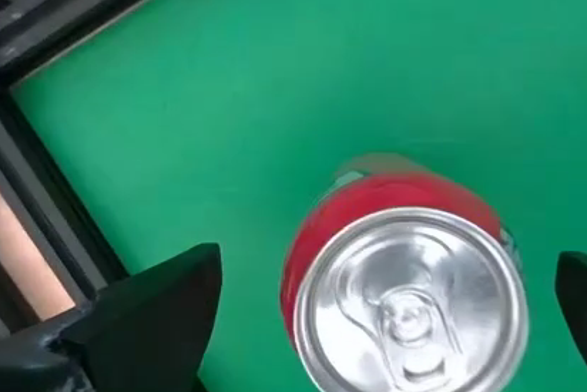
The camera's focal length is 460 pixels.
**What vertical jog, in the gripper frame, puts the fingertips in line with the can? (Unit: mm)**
down: 7 mm

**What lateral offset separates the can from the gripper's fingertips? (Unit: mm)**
right: 4 mm

